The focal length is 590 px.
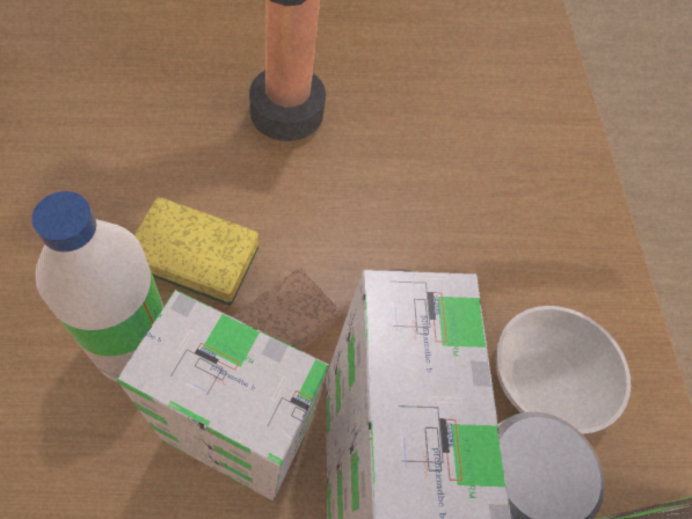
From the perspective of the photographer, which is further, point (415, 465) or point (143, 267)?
point (143, 267)

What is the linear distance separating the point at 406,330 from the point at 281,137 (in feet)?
1.088

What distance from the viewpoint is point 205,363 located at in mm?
303

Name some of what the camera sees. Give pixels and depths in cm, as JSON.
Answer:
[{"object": "bottle", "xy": [94, 280], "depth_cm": 31.8}, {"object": "box", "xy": [224, 392], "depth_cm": 29.7}, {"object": "bowl", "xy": [563, 367], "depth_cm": 50.4}]

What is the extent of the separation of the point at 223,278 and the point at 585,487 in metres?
0.289

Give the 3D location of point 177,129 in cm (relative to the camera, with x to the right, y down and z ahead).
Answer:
(-16.8, -13.0, 57.3)

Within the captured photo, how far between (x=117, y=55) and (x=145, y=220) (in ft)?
0.763

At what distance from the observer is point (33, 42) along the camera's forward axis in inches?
23.78

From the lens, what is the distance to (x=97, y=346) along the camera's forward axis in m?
0.374

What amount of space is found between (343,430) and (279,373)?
0.074m

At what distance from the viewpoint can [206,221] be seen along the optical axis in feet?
1.634

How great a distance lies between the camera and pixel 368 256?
20.99 inches

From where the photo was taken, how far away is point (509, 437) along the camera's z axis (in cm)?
34.9

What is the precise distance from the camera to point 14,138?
0.544 m

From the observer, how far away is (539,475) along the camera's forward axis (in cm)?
34.2

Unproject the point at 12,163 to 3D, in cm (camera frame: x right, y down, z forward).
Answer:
(-31.8, -9.1, 53.1)

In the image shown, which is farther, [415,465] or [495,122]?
[495,122]
